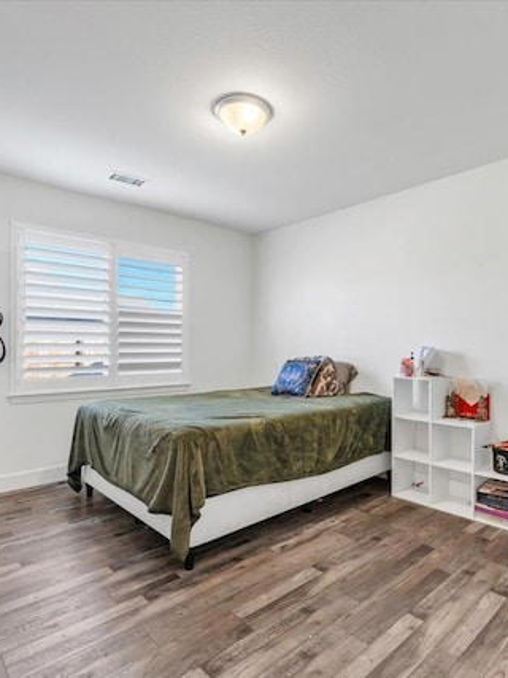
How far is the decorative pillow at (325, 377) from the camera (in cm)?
384.8
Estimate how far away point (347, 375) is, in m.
4.061
